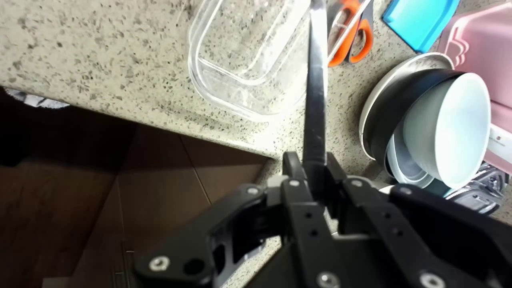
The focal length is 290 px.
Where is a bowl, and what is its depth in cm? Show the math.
Pixel: (447, 123)
Edges: (422, 168), (484, 83)
Span in pixels = sqrt((484 - 422)**2 + (168 - 83)**2) = 105 px
Physical span ~ 13.7 cm
Depth = focal length * physical span / span in pixels = 290 * 13.7 / 105 = 37.8 cm
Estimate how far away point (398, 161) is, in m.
0.396
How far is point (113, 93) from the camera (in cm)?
27.1
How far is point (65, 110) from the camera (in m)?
1.038
